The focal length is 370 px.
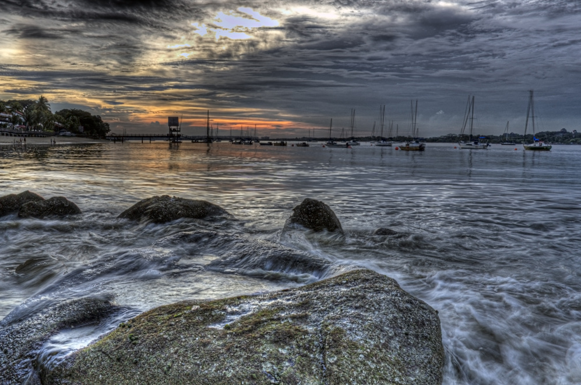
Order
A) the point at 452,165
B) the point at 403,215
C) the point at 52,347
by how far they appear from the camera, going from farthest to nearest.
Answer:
the point at 452,165
the point at 403,215
the point at 52,347

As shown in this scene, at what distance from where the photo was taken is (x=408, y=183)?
2290 cm

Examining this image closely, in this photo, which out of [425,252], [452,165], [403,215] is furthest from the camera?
[452,165]

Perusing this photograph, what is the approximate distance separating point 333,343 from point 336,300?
0.73 meters

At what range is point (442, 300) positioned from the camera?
5635 millimetres

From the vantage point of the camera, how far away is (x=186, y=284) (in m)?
5.71

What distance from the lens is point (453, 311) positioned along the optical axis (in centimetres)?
525

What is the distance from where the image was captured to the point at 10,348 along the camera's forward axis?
3.67 m

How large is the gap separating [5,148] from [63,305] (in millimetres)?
69405

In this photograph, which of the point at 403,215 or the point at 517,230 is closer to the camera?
the point at 517,230

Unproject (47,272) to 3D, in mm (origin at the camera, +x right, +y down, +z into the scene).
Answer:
(-4319, 1430, 6686)

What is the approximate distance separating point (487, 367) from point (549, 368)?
27.4 inches

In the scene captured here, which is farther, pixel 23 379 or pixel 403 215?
pixel 403 215

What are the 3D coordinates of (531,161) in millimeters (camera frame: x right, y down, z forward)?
(36180, -4660, 53669)

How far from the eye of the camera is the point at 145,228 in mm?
9499

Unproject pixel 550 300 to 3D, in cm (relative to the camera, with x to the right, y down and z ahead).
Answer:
(407, 169, 559)

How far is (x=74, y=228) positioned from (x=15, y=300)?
14.7 ft

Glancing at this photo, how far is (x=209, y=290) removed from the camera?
5.47 metres

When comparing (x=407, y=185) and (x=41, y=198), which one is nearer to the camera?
(x=41, y=198)

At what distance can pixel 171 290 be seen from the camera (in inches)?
213

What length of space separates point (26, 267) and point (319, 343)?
6420 mm

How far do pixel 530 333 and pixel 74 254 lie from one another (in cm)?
822

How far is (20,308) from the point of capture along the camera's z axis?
15.4ft
